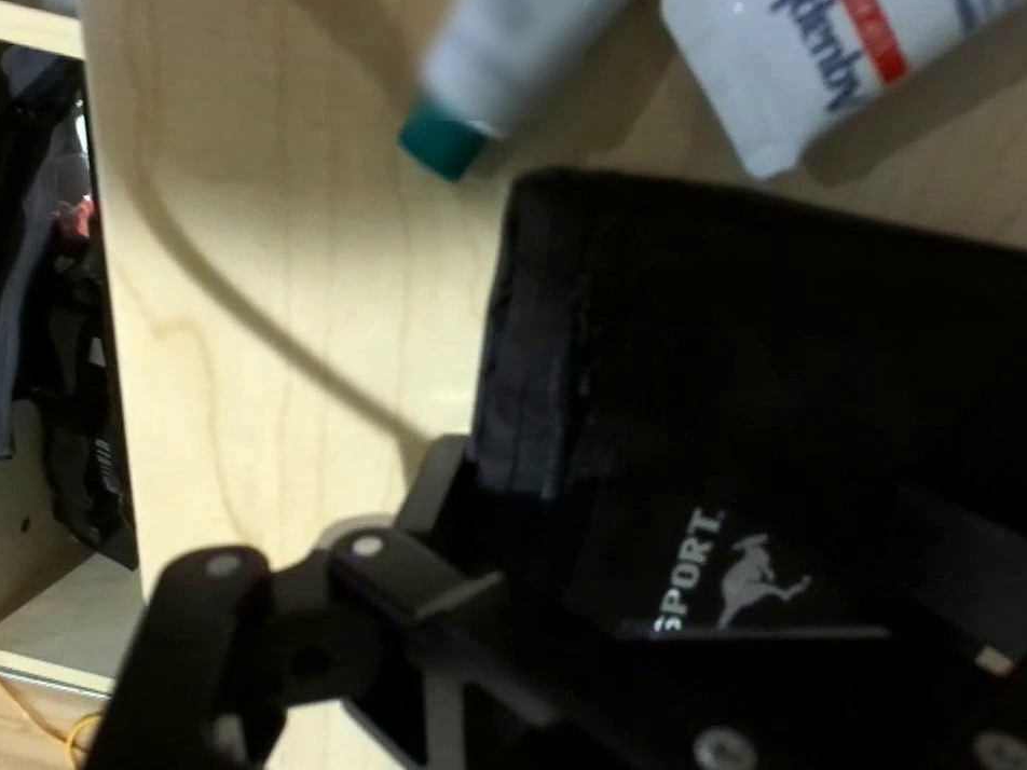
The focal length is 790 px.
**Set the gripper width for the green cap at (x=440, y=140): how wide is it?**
About 1.1cm across.

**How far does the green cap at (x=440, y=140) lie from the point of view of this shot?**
That's 11.4cm.

